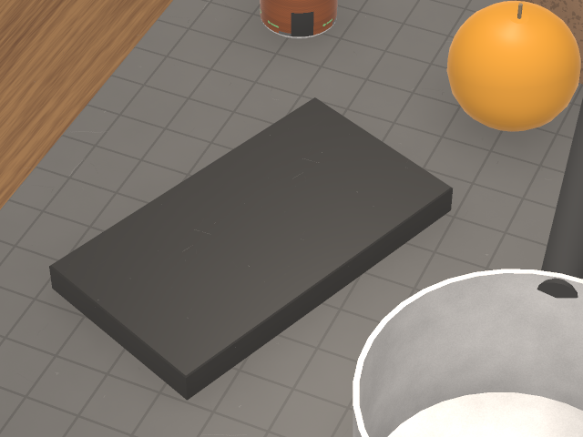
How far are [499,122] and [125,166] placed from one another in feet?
0.770

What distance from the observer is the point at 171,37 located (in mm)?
1184

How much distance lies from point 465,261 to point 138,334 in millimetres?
203

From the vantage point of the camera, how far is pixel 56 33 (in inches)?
97.05

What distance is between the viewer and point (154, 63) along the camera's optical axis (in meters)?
1.165

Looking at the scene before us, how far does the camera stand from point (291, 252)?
100.9 cm

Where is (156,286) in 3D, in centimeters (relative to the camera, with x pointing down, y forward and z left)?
(3.8, 99.0, 7.7)

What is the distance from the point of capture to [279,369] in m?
0.972

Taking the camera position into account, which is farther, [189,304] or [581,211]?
[189,304]

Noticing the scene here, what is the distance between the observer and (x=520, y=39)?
1064 mm

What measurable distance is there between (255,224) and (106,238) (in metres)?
0.088

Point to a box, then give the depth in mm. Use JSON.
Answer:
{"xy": [250, 245], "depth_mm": 1013}

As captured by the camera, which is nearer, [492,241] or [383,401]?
[383,401]

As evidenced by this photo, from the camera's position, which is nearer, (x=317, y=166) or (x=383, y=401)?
(x=383, y=401)

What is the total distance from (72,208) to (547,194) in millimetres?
291

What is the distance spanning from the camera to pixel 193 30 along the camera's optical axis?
119.0cm

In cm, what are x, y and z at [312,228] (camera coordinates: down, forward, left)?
(0.6, 102.4, -1.3)

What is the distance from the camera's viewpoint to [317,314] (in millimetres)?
1002
